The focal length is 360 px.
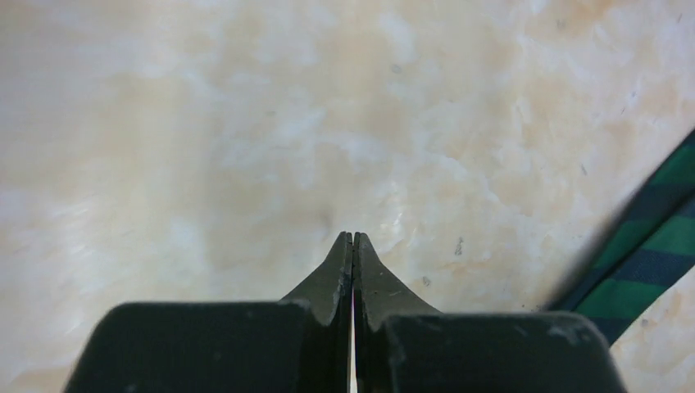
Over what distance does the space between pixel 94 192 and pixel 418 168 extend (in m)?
0.145

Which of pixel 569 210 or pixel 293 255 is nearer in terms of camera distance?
pixel 293 255

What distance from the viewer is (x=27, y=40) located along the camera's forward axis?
0.134 meters

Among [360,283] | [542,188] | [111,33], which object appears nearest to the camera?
[360,283]

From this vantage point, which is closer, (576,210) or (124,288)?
(124,288)

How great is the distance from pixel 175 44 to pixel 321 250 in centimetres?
11.1

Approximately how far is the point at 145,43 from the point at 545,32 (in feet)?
0.648

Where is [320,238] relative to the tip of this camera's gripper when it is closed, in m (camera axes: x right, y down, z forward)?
(-0.016, 0.001, 0.022)

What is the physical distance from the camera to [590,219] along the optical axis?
0.697 feet

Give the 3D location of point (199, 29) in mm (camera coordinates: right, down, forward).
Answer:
(-65, -71, 148)

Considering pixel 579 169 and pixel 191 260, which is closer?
pixel 191 260

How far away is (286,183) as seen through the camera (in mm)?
164

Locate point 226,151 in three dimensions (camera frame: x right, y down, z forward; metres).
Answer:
(-0.056, -0.020, 0.156)

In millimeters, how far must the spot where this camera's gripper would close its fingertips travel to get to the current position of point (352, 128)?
56

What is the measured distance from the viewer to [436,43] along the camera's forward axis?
0.576 ft

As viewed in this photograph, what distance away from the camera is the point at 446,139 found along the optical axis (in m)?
0.182

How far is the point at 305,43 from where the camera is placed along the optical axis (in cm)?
16.0

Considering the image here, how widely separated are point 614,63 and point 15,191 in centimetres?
30.3

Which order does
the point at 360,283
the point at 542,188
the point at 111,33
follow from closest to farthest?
the point at 360,283 < the point at 111,33 < the point at 542,188

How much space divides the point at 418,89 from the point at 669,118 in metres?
0.172

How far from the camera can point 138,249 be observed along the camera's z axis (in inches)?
5.96

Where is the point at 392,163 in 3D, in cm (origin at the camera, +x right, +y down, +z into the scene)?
(2.0, -1.7, 17.7)

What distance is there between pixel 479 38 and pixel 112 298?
0.697ft

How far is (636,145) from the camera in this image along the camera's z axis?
21.5 centimetres

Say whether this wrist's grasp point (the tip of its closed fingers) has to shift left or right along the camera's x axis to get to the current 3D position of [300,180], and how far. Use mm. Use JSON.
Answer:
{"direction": "left", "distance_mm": 25}

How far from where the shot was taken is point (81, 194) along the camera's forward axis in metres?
0.144

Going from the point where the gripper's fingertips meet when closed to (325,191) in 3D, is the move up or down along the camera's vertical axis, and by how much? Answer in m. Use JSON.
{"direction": "up", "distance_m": 0.021}
